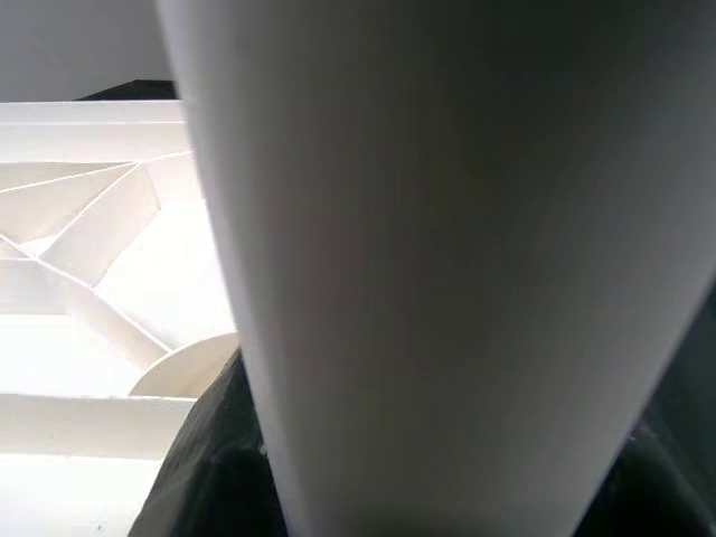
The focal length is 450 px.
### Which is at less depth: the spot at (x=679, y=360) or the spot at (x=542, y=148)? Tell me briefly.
The spot at (x=542, y=148) is closest.

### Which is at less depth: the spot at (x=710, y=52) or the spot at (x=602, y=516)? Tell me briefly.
The spot at (x=710, y=52) is closest.

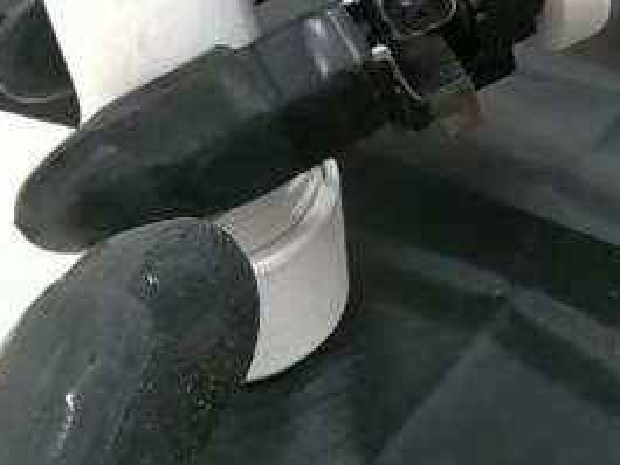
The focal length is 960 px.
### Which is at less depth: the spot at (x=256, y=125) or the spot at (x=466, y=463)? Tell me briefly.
The spot at (x=256, y=125) is closest.

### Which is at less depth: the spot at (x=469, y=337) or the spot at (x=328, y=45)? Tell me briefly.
The spot at (x=328, y=45) is closest.

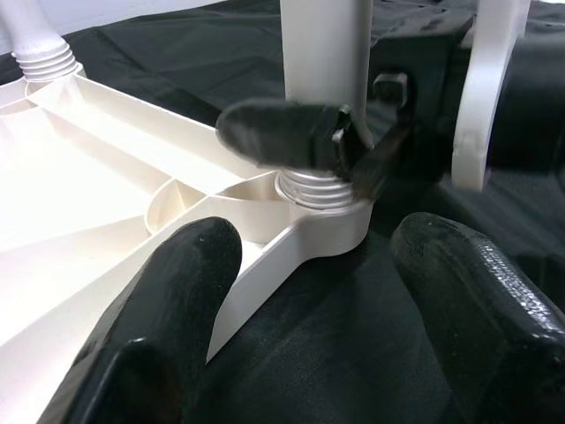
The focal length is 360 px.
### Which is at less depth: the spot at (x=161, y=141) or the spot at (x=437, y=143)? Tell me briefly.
The spot at (x=437, y=143) is closest.

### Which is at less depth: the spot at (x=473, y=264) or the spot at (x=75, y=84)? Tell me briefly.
The spot at (x=473, y=264) is closest.

